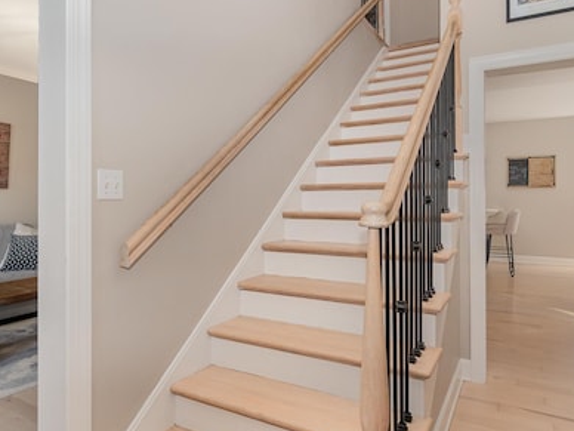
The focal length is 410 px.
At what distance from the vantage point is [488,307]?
4597mm

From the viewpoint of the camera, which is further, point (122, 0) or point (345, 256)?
point (345, 256)

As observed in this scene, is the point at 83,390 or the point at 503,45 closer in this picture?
the point at 83,390

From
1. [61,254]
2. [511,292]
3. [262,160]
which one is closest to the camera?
[61,254]

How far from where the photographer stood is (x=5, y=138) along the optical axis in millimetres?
4810

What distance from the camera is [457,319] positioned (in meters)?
2.46

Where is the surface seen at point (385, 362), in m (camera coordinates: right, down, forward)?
(0.27, 0.40, 1.12)

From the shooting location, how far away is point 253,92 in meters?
2.36

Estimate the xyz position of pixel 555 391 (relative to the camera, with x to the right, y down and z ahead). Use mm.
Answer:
(1628, 1068, 2516)

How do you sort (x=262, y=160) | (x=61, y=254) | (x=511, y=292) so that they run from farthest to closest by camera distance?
(x=511, y=292), (x=262, y=160), (x=61, y=254)

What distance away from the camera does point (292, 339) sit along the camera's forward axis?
71.9 inches

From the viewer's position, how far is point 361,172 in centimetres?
285

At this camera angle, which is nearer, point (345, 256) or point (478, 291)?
point (345, 256)

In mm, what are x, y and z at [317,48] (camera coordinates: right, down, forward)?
(227, -1257, 3086)

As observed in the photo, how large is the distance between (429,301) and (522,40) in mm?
1874

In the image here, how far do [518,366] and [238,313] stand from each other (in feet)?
6.79

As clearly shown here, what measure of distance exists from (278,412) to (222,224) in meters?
0.96

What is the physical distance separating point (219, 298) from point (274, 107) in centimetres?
107

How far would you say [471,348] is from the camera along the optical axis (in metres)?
2.65

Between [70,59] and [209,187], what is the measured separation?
837 mm

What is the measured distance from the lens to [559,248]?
24.5 feet

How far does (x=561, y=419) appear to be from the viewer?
7.22 feet

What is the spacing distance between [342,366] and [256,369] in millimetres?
428
